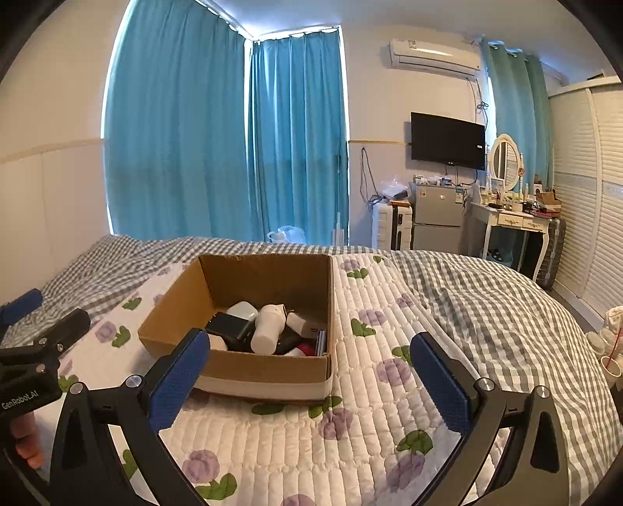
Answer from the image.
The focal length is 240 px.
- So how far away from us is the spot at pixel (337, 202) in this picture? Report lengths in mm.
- around 2193 millimetres
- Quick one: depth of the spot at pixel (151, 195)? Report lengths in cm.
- around 108.6 centimetres
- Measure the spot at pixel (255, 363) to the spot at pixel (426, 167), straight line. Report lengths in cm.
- around 210.0 centimetres
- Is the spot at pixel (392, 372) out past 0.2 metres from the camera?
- yes
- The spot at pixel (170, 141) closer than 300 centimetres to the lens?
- yes
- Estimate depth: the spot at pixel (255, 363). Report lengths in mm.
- around 204 millimetres
